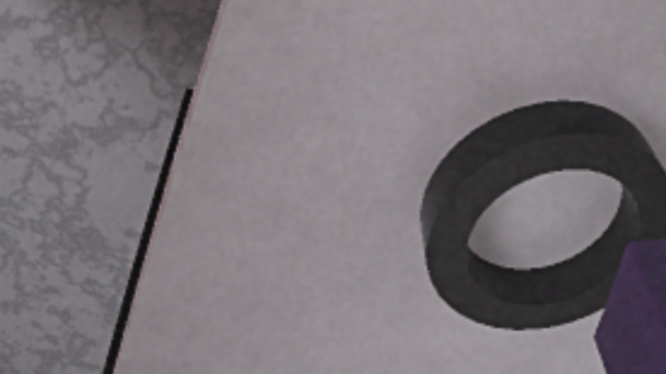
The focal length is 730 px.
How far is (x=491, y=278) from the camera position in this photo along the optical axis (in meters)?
0.327

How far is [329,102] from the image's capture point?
0.282 m

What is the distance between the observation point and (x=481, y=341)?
372 mm

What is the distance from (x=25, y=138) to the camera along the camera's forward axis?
1295 mm

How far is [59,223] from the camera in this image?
4.669 ft

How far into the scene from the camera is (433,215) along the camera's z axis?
0.958ft
